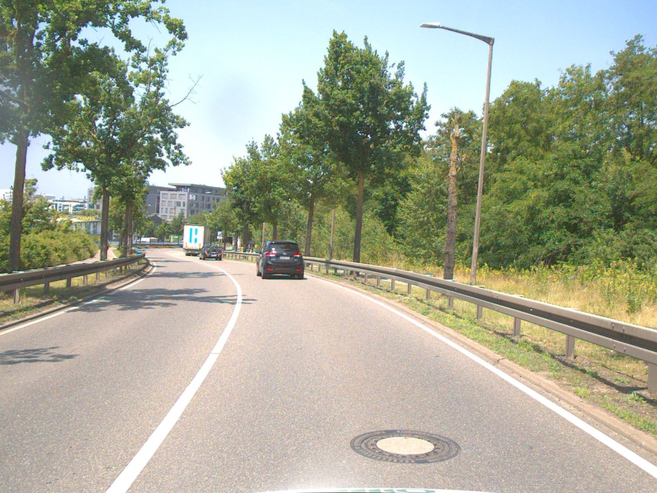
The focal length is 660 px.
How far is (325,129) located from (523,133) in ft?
52.3

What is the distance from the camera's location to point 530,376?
25.4 feet

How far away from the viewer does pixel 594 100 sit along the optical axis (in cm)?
3317

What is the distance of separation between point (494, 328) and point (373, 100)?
16.8 m

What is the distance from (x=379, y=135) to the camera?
30558mm

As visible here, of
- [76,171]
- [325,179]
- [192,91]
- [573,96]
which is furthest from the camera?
[325,179]

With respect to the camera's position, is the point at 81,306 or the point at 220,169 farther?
the point at 220,169

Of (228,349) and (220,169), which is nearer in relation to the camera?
(228,349)

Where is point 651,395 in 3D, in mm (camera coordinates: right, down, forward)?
(3219, 1416, 6532)

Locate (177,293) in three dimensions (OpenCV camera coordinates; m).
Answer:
(-4.45, 1.33, 19.66)

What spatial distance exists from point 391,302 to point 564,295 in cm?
537

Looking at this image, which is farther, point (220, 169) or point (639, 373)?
point (220, 169)

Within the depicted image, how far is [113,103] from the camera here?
87.4ft

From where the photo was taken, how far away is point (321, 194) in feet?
134

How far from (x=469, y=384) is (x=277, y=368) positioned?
93.0 inches

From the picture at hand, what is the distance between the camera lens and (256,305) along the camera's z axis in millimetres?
16467

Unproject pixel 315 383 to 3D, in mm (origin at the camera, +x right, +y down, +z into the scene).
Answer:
(-136, 1453, 7373)

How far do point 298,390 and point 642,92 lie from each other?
26.8m

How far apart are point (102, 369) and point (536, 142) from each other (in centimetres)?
3486

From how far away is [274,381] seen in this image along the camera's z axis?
7515 mm

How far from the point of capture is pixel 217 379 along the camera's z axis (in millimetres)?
7613

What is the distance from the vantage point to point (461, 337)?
10.7m

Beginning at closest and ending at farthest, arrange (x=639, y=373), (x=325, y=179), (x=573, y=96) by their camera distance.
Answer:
(x=639, y=373) < (x=573, y=96) < (x=325, y=179)
